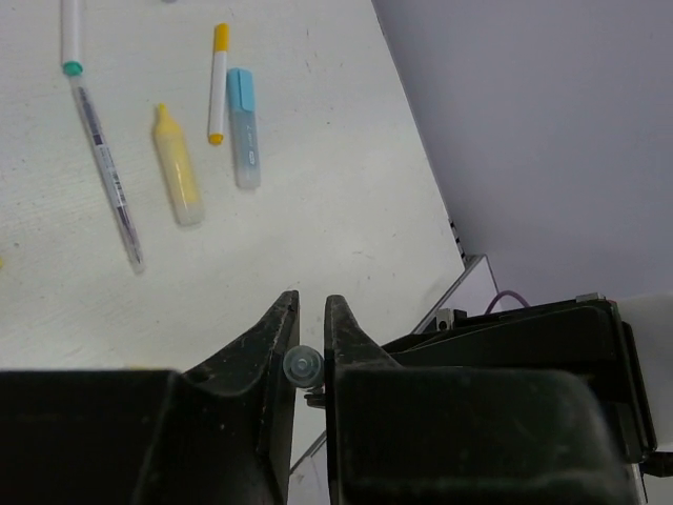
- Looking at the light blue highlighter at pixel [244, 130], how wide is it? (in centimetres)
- 2.4 cm
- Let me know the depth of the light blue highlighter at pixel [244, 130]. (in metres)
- 0.399 m
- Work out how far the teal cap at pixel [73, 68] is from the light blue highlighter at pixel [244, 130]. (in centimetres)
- 14.6 cm
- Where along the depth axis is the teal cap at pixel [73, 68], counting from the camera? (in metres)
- 0.303 m
